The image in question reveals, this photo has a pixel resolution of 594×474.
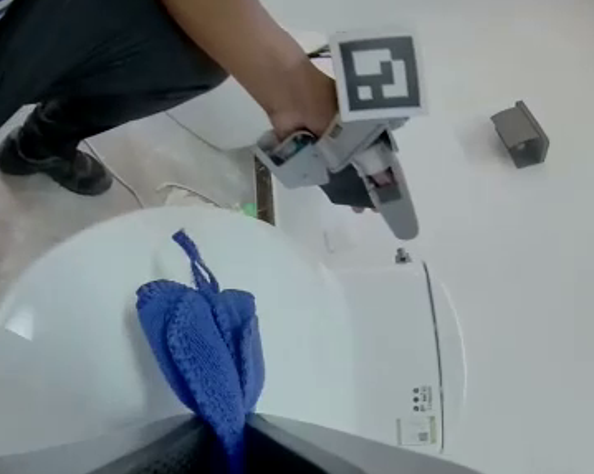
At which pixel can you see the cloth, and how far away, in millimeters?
(204, 349), 91 millimeters

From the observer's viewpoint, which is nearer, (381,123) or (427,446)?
(381,123)

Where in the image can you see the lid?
(73,332)

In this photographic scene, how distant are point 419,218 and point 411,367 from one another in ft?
1.830

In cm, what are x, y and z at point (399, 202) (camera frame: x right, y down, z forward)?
(9.7, -3.4, 24.1)

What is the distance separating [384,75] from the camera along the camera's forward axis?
0.584 feet

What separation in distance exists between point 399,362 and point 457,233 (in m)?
0.521

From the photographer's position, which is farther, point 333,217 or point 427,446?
point 333,217

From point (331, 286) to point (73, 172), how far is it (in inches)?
23.90

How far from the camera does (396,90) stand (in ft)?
0.595

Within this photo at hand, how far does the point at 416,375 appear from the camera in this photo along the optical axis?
1.408 feet

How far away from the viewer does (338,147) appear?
0.213 metres

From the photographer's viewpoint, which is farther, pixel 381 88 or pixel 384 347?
pixel 384 347

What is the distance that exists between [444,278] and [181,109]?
106.5 centimetres

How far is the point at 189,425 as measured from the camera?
0.071m

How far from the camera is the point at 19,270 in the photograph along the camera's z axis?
11.88 inches

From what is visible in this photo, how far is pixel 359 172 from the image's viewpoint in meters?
0.238

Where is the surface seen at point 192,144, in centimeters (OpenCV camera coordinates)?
(-39.2, -38.0, 92.3)

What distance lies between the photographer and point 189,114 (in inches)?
34.44
